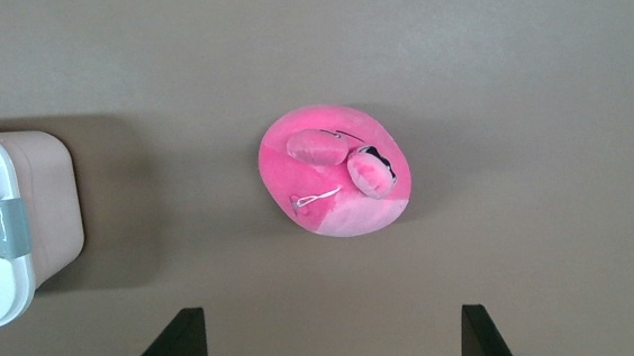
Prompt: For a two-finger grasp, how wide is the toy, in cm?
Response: 17.4 centimetres

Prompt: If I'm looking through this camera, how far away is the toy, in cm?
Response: 43.8 centimetres

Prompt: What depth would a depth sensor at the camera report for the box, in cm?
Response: 47.1 centimetres

